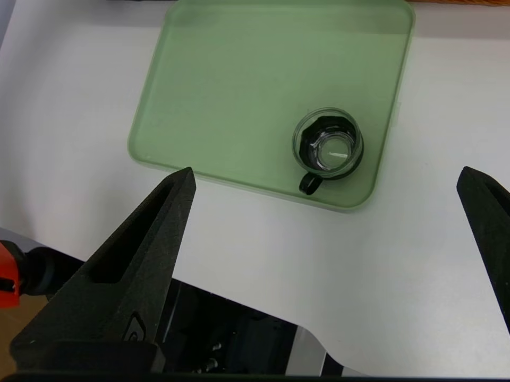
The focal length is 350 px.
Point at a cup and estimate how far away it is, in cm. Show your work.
Pixel: (326, 137)
Opposite edges: (321, 109), (333, 179)
Span in pixels = sqrt((333 - 321)**2 + (179 - 109)**2) = 71 px
Physical span ~ 8.1 cm
Depth = focal length * physical span / span in pixels = 350 * 8.1 / 71 = 39.9 cm
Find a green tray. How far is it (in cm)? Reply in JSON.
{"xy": [263, 60], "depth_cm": 47.9}
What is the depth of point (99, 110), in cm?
57.5
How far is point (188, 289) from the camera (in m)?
0.56
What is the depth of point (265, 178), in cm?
44.7
